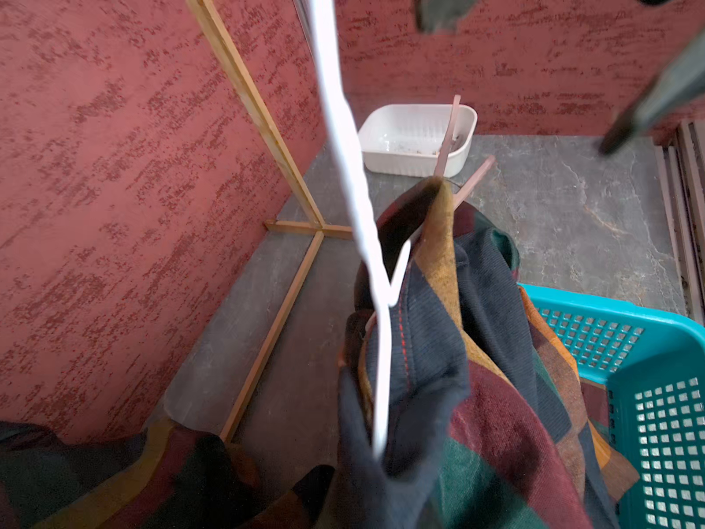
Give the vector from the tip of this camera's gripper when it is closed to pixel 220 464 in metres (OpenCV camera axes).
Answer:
(-0.158, 0.166, 0.261)

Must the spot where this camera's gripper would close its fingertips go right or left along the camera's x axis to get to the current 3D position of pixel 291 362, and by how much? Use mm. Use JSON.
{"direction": "left", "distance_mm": 102}

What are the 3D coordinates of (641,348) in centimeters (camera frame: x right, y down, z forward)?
(30.6, 8.3, 28.9)

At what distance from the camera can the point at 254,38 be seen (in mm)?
562

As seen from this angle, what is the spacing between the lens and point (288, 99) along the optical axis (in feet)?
2.173

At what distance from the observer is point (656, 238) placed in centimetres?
41.0

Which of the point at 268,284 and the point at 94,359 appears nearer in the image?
the point at 94,359

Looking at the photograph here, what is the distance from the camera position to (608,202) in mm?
466

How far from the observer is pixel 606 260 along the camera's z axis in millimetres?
416

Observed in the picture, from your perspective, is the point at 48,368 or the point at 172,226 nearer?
the point at 48,368

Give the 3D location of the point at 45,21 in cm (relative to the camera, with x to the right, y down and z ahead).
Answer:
(-32.2, -24.1, 33.9)

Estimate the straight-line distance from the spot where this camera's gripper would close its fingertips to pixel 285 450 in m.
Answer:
0.377

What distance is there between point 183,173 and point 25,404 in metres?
0.332

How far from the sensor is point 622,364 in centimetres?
31.4

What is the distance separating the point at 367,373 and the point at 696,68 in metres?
0.096

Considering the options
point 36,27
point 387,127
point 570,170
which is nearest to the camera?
point 36,27

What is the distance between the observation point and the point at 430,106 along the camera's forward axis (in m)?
0.649

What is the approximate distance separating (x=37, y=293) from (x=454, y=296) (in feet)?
1.596

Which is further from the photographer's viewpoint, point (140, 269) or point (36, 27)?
point (140, 269)

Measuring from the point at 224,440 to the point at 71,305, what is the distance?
253mm

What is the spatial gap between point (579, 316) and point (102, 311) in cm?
59.8

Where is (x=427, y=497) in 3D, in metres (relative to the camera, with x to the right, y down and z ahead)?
(0.016, 0.047, 0.063)

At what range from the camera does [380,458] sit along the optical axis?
0.238 feet

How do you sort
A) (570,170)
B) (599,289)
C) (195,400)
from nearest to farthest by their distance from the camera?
1. (599,289)
2. (195,400)
3. (570,170)

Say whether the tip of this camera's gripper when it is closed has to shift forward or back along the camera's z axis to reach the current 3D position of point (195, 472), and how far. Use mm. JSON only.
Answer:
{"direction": "forward", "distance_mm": 240}

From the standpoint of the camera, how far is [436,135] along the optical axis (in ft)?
2.242
